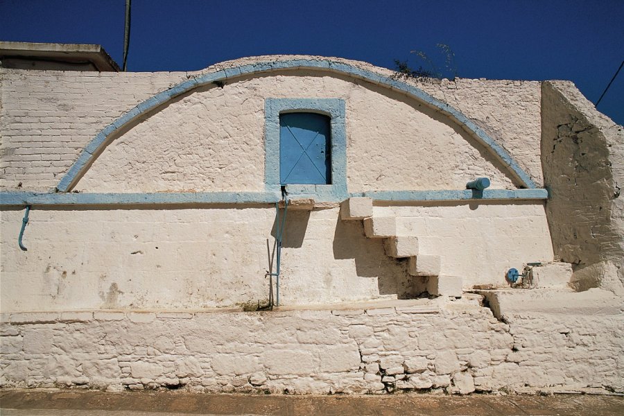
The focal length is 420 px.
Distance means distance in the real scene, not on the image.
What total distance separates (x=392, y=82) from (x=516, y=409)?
189 inches

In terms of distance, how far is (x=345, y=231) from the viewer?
243 inches

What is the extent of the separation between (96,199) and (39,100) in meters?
1.77

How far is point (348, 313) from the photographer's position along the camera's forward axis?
5.24 m

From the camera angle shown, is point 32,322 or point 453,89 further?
point 453,89

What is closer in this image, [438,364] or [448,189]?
[438,364]

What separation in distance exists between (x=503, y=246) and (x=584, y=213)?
120 centimetres

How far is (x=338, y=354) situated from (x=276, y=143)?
3.15 meters

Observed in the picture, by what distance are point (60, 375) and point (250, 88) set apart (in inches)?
184

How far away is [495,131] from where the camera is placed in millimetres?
6730

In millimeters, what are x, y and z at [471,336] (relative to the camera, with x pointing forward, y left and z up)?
(5359, -2048, -1648)

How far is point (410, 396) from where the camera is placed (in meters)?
5.16

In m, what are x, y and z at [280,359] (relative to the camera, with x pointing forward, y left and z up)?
(5.17, 0.39, -1.87)

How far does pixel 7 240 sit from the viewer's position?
574 centimetres

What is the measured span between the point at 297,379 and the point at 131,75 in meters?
4.96

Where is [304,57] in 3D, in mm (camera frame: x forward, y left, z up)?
(6570, 125, 2370)

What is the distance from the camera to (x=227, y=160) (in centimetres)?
625

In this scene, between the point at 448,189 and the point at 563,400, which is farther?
the point at 448,189

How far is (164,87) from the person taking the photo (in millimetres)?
6355

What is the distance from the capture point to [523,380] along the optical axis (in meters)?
5.34

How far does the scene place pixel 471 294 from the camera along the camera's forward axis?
19.5ft
